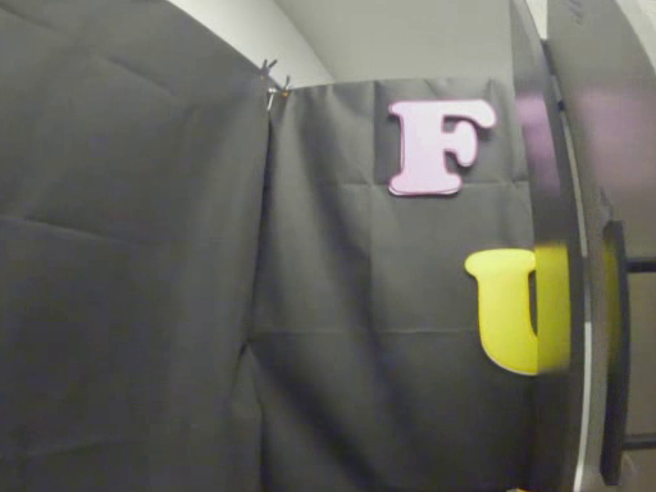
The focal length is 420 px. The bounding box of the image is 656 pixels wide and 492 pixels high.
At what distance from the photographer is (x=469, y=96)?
3.643 feet

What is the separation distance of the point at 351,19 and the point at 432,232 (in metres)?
2.062

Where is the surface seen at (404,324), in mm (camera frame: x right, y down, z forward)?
(181, 213, 949)

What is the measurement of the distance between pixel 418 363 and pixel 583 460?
59.8 centimetres

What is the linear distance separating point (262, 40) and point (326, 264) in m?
1.617

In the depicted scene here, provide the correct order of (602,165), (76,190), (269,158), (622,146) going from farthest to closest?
(269,158) > (76,190) > (602,165) > (622,146)

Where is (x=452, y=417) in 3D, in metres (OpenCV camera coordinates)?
(0.288, 0.458, 0.855)

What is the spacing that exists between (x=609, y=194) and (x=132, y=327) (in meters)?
0.788

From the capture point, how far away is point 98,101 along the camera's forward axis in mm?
706

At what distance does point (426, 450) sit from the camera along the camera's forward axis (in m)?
0.852

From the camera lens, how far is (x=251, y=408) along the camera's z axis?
0.948 meters

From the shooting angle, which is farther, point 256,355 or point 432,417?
point 256,355

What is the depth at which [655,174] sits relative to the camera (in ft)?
0.593

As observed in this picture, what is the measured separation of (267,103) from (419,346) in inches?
38.74

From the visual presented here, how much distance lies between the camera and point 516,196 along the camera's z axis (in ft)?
3.189

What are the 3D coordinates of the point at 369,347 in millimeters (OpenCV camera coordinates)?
(97, 278, 953)

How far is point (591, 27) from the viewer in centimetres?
24.2

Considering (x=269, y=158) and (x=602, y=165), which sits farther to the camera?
(x=269, y=158)

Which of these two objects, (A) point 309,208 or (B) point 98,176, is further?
(A) point 309,208

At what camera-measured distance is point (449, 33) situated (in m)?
2.291

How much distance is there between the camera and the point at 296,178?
1146 mm

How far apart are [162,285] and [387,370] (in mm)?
564

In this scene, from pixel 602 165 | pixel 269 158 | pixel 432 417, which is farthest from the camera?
pixel 269 158
